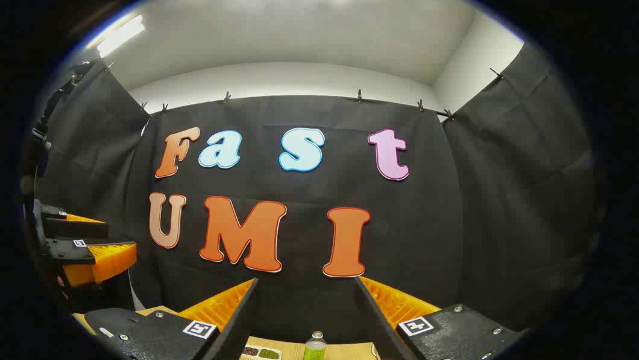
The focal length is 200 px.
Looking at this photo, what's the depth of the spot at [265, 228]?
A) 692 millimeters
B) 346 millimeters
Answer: A
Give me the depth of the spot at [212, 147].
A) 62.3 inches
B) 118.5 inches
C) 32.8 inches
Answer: C
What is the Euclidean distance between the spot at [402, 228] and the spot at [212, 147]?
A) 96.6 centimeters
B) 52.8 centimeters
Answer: A
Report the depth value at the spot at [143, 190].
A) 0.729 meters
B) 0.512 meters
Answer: A
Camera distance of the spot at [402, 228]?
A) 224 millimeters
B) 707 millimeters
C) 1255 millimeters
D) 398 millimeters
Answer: B
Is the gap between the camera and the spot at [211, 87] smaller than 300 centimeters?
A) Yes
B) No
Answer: A
